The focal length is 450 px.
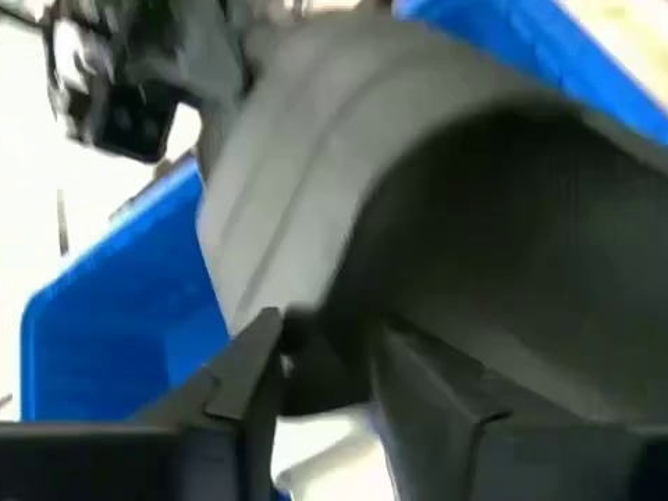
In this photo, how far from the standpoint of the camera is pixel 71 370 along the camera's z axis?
474 mm

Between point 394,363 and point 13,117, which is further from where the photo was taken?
point 13,117

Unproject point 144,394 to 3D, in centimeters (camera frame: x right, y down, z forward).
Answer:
(-23.5, 17.8, 53.5)

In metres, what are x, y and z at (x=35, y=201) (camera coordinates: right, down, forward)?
(-1.857, -0.309, 2.637)

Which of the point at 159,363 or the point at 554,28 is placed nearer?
the point at 554,28

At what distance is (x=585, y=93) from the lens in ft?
0.89

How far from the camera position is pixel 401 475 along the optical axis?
0.09m

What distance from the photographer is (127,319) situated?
55.4 centimetres

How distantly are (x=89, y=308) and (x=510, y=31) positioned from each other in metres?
0.50

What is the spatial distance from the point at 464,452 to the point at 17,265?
311.2 cm

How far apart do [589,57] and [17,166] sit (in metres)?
3.52

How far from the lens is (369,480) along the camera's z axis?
1.107ft

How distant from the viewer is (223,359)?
0.244 feet

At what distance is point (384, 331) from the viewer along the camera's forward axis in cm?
9.2

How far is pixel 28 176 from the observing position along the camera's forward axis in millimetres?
2772

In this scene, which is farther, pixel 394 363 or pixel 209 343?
pixel 209 343

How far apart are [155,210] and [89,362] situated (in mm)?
217

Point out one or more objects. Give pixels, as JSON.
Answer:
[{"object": "slide", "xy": [324, 375]}]
